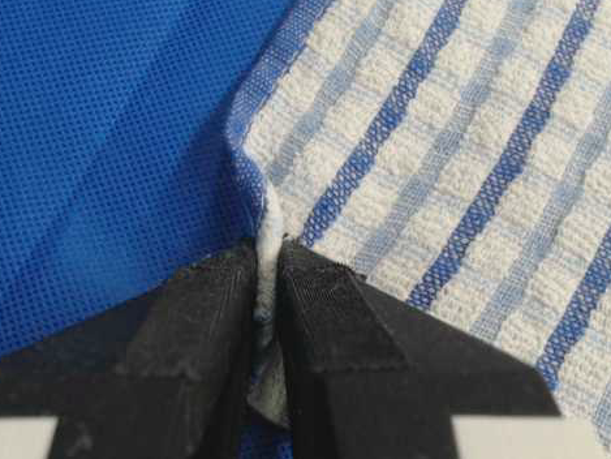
estimated 3D distance, point x=426, y=398 to point x=391, y=398 - 0.4 cm
estimated 3D distance, point x=71, y=47 to point x=11, y=5 - 1.5 cm
estimated 3D distance, point x=285, y=248 to point x=448, y=352 - 5.8 cm
point x=391, y=398 depth - 8.5 cm
distance from camera to point x=448, y=352 - 9.9 cm
